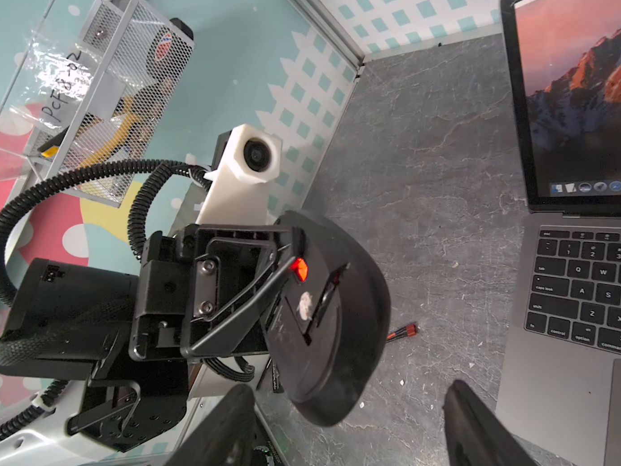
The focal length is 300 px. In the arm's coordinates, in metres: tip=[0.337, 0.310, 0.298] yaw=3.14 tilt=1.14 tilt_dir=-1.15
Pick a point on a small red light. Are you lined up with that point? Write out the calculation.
Small red light: pixel (300, 269)
Where the gripper would land if lowered straight down: (363, 408)
Offset right in the picture ≈ -0.021 m
Offset up in the picture ≈ 0.048 m
Picture right, in the arm's axes = (cos(yaw), sin(yaw)) = (cos(3.14), sin(3.14)) = (-1.000, 0.002)
Picture up, in the arm's axes = (-sin(yaw), cos(yaw)) = (-0.002, -1.000)
Move = offset right * picture right + offset up * picture up = -0.021 * (-1.000, 0.002) + 0.048 * (-0.002, -1.000) = (0.021, -0.048) m
Target = tip + move = (0.337, 0.310) + (0.021, -0.048) = (0.358, 0.262) m
Length of the move = sqrt(0.021^2 + (-0.048)^2) = 0.052 m
Lined up (within 0.02 m)? 0.052 >= 0.02, so no
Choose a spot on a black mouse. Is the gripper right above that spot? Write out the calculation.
Black mouse: pixel (344, 301)
Where the gripper would land if lowered straight down: (363, 408)
Offset right in the picture ≈ 0.004 m
Offset up in the picture ≈ 0.029 m
Picture right, in the arm's axes = (cos(yaw), sin(yaw)) = (cos(3.14), sin(3.14)) = (-1.000, 0.002)
Picture up, in the arm's axes = (-sin(yaw), cos(yaw)) = (-0.002, -1.000)
Move = offset right * picture right + offset up * picture up = 0.004 * (-1.000, 0.002) + 0.029 * (-0.002, -1.000) = (-0.004, -0.029) m
Target = tip + move = (0.337, 0.310) + (-0.004, -0.029) = (0.333, 0.281) m
Length of the move = sqrt((-0.004)^2 + (-0.029)^2) = 0.029 m
Lined up (within 0.02 m)? 0.029 >= 0.02, so no
